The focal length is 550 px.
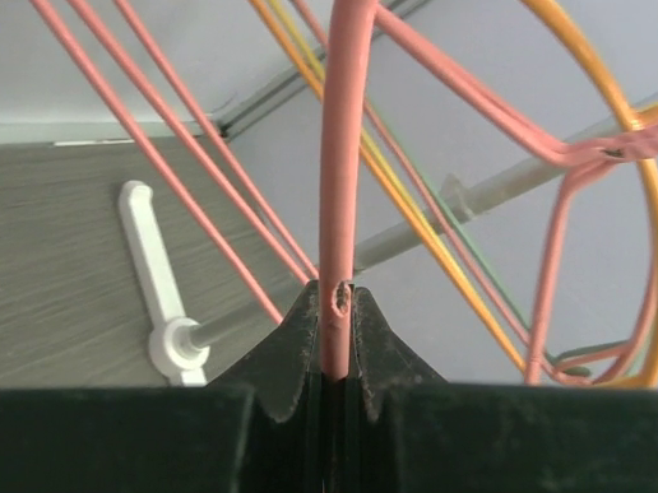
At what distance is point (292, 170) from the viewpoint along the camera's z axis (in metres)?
0.829

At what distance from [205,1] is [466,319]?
504 millimetres

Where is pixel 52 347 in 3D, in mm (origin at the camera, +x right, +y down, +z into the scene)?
(-240, 87, 484)

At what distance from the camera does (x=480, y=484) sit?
31mm

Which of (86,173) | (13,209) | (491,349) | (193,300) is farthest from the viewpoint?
(491,349)

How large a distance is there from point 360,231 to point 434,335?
7.10 inches

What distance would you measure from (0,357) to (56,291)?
0.080 metres

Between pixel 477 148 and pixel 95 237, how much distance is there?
464 mm

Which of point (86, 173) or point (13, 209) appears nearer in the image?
point (13, 209)

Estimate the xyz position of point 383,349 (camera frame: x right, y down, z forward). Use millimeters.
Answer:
(9, 18, 94)

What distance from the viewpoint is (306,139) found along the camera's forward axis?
80.9 centimetres

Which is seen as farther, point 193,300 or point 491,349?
point 491,349

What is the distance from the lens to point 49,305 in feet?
1.634

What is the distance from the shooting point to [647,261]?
0.637 metres

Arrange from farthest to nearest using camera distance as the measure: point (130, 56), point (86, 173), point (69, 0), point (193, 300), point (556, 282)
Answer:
point (556, 282)
point (193, 300)
point (86, 173)
point (130, 56)
point (69, 0)

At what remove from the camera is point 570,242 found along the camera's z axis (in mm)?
670

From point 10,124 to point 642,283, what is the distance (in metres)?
0.711

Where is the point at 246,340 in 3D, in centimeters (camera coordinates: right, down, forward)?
(-10.0, 11.5, 68.0)

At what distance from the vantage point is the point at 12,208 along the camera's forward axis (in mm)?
506

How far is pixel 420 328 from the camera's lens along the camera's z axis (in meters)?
0.778

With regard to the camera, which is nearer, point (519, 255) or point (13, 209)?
point (13, 209)

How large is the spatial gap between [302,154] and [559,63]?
0.368m

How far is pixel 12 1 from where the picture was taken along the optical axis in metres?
0.397
